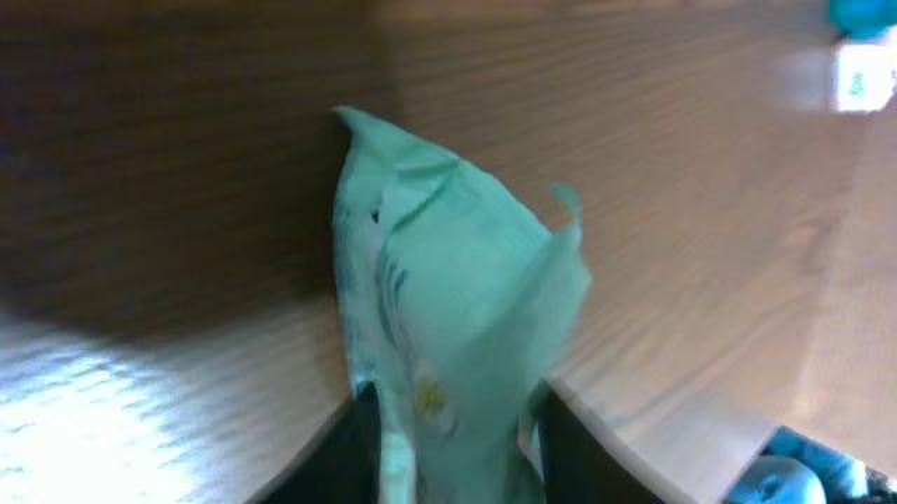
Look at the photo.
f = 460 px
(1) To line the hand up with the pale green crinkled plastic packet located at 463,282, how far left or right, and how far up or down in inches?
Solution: right: 0.2, then up: 1.0
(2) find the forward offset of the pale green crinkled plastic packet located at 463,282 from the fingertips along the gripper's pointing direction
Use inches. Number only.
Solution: 0.5
